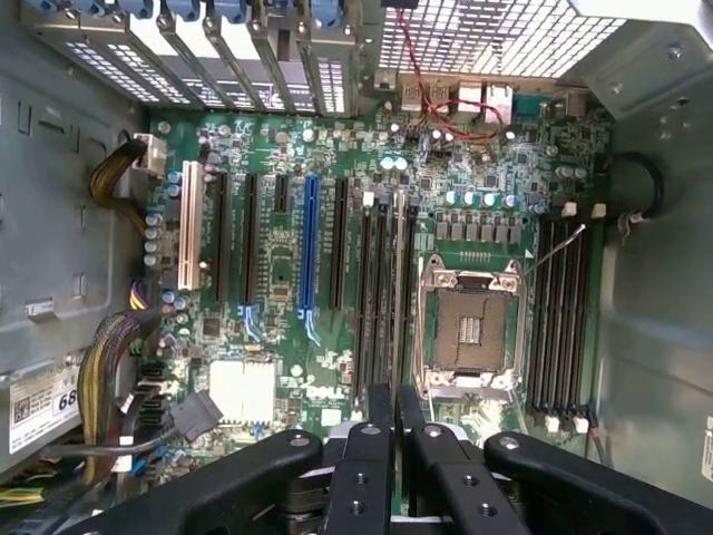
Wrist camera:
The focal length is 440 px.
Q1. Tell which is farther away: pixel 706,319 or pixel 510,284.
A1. pixel 510,284

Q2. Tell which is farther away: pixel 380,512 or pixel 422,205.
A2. pixel 422,205

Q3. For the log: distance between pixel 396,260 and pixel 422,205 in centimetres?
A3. 4.2 centimetres

